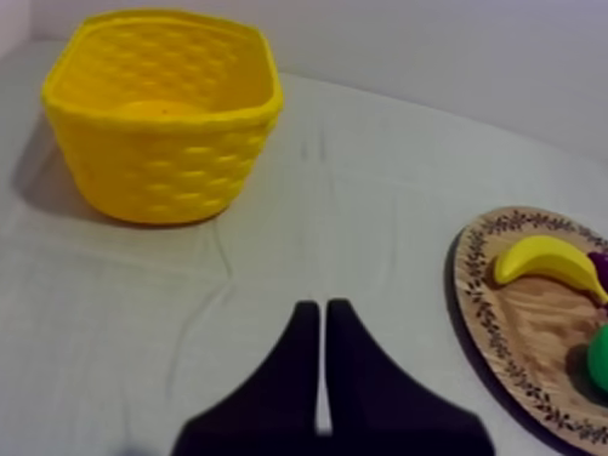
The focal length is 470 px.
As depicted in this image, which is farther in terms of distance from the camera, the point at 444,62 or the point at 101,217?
the point at 444,62

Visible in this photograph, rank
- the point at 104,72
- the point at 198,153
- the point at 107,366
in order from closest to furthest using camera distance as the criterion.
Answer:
the point at 107,366
the point at 198,153
the point at 104,72

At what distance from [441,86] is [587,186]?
0.936 feet

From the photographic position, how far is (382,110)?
640 millimetres

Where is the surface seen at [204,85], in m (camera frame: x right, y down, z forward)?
(-0.111, -0.158, 0.497)

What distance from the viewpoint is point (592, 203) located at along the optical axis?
0.611 metres

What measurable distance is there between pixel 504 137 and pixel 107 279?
612mm

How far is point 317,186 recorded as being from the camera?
472 millimetres

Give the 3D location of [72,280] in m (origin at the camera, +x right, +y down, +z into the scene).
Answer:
(-0.171, 0.038, 0.314)

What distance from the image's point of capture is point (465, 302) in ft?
1.244

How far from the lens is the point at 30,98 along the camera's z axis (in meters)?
0.473

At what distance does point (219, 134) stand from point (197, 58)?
0.214m

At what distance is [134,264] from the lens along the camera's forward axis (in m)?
0.341

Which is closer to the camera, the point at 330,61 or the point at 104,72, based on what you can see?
the point at 104,72

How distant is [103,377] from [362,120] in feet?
1.496

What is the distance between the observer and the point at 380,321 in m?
0.360

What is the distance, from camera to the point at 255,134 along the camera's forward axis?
340mm

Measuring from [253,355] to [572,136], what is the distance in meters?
0.695

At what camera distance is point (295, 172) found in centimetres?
48.0

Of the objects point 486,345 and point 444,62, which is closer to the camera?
point 486,345

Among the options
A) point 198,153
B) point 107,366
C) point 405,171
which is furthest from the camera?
point 405,171

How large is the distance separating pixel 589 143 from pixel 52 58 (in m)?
0.886

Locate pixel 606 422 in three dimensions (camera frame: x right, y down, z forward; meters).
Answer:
(0.255, 0.165, 0.311)
